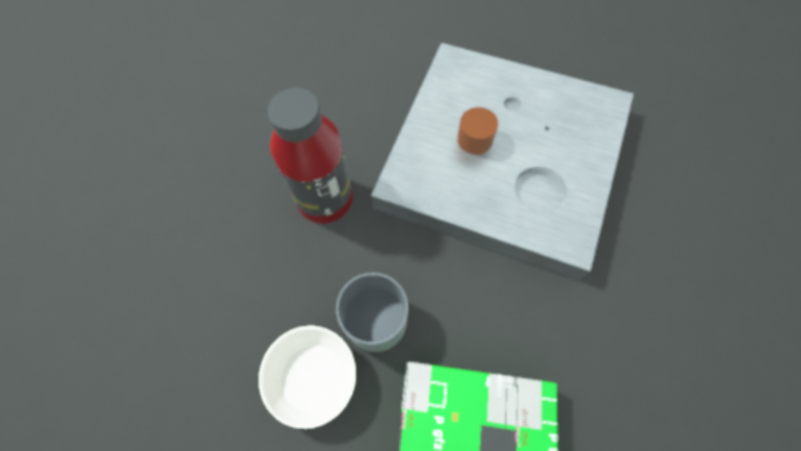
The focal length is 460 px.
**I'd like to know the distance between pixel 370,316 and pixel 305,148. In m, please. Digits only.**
0.128

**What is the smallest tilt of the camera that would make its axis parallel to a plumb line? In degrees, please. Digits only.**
23

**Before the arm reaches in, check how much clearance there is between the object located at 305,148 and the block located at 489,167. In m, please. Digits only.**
0.018

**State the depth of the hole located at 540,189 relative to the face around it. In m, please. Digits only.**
0.008

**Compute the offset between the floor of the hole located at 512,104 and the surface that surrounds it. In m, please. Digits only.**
0.005

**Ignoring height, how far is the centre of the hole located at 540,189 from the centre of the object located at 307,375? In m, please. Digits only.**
0.214

